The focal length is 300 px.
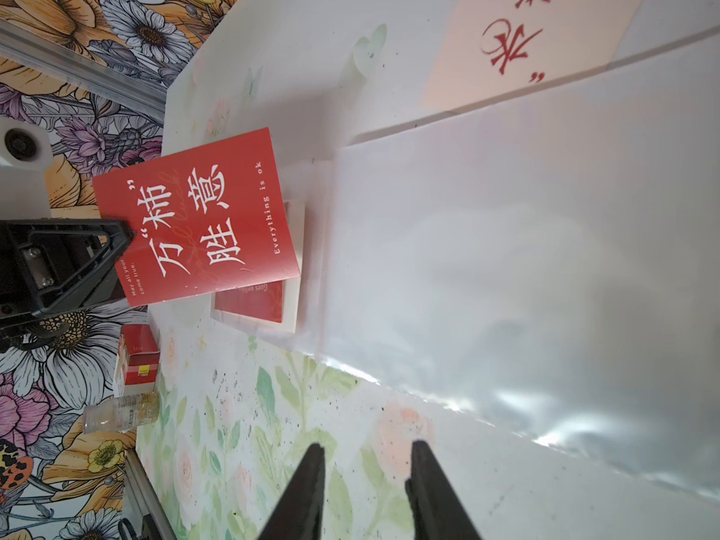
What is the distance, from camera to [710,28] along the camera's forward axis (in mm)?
110

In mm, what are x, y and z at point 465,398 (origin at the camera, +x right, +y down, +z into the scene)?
(56, 64, 157)

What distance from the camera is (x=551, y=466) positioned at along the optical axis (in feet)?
0.423

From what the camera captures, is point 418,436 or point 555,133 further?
point 418,436

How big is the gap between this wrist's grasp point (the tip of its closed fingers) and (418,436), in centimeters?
9.7

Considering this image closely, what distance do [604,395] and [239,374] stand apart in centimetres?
32.2

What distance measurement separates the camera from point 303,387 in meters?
0.254

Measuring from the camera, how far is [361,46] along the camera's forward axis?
0.241 m

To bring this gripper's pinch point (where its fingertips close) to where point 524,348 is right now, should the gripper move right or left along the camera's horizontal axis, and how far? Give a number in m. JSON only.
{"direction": "right", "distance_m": 0.075}

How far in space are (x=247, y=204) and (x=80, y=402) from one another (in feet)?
2.280

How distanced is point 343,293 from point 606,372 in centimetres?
14.6

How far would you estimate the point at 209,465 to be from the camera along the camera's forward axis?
1.215 feet

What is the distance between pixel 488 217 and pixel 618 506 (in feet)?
0.408

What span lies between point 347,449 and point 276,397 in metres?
0.095

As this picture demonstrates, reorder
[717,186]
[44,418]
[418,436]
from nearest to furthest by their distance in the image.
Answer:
[717,186], [418,436], [44,418]

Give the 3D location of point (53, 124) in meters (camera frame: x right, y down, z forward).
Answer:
(-0.566, -0.251, 0.582)

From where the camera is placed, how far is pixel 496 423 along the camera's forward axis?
0.479 feet

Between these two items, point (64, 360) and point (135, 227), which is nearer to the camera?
point (135, 227)

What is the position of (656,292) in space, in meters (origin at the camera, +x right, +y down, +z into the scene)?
(0.111, 0.008, 0.111)

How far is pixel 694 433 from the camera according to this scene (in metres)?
0.101

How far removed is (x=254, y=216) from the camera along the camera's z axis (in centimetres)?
21.0

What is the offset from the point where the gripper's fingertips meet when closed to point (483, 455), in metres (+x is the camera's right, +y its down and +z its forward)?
(0.060, 0.034, 0.056)

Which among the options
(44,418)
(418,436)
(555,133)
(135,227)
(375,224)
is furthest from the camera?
(44,418)

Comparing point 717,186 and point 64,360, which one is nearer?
point 717,186

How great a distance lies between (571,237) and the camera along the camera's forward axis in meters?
0.130

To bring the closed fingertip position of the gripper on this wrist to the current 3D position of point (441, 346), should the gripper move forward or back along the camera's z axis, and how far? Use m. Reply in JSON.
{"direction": "forward", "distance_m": 0.073}

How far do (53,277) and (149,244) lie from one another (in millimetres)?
76
